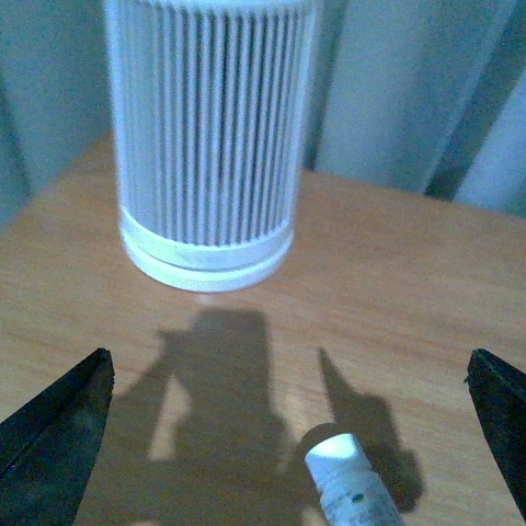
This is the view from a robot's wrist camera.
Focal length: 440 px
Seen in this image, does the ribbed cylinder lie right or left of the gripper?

left

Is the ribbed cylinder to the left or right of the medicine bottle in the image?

left

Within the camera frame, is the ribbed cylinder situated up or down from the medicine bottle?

up

